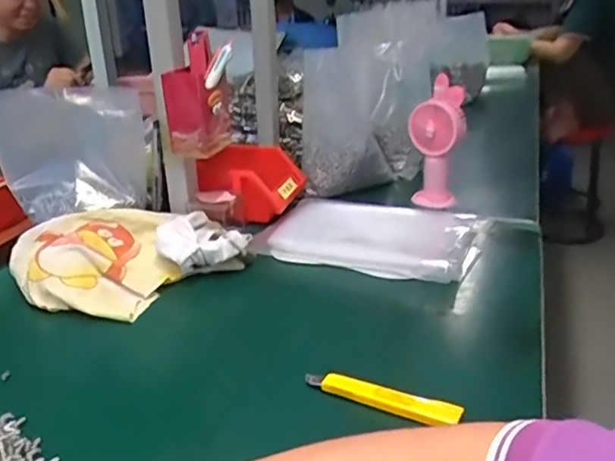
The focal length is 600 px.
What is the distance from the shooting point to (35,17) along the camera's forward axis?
64.36 inches

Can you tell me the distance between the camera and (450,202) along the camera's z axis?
0.889 meters

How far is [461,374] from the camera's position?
2.257 ft

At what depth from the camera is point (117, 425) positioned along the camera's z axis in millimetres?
754

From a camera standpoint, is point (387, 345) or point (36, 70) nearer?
point (387, 345)

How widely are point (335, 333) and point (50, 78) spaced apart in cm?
112.9

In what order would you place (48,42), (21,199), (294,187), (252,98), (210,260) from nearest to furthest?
1. (210,260)
2. (21,199)
3. (294,187)
4. (252,98)
5. (48,42)

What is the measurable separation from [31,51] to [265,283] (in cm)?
135.2

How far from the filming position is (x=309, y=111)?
994 millimetres

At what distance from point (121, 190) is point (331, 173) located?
0.315 m

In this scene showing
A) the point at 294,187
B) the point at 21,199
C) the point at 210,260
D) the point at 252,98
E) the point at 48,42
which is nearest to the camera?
the point at 210,260

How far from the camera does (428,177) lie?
898 mm

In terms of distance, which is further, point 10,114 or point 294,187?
point 294,187

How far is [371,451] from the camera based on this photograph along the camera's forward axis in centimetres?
29.1

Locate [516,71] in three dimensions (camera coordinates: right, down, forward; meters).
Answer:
(0.782, -0.594, 2.236)

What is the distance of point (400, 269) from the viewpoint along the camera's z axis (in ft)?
2.200

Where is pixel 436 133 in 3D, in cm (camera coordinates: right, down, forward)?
(18.5, -13.9, 86.1)

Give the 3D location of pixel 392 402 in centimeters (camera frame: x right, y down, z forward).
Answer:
(6.7, 13.6, 47.3)

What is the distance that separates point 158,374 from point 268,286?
184mm

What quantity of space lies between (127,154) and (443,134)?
0.435m

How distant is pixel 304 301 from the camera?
75.4 cm

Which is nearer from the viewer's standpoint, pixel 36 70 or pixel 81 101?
pixel 81 101

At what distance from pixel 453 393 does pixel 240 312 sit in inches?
11.12
